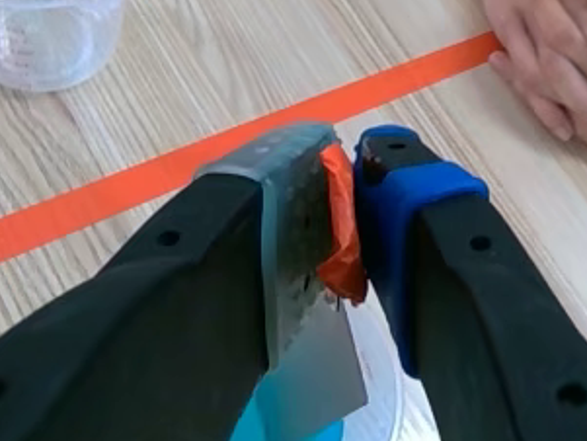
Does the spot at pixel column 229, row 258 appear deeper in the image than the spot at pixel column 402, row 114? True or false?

False.

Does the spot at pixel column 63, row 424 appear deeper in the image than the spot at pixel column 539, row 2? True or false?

False.

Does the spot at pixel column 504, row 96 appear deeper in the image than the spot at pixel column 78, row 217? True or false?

True.

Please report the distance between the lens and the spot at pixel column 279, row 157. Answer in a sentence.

I'd say 11.3 cm.

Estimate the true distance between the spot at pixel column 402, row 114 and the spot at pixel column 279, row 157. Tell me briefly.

Straight line: 34.4 cm.

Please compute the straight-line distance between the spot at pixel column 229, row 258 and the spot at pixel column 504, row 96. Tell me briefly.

Estimated: 40.8 cm.

